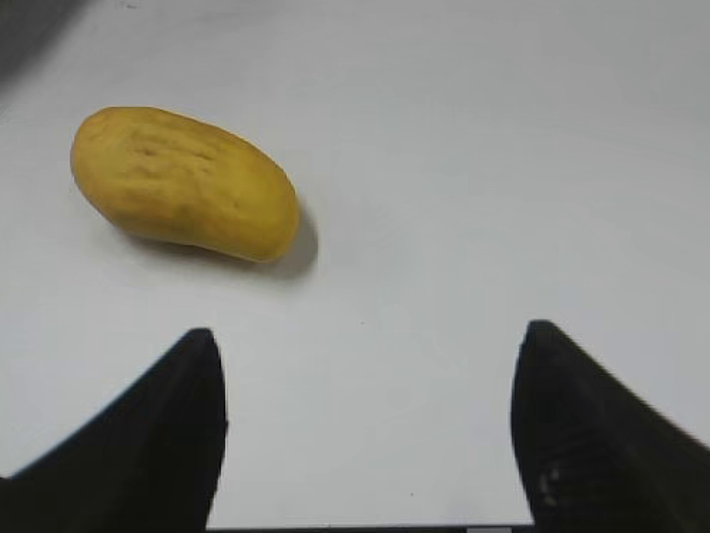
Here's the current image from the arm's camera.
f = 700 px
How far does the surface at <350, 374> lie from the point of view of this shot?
Roughly 32.0 cm
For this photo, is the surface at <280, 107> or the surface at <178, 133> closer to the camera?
The surface at <178, 133>
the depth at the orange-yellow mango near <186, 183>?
Roughly 31.0 cm
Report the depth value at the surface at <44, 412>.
Roughly 31.7 cm
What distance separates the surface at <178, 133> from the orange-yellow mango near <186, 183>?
Roughly 2.6 cm
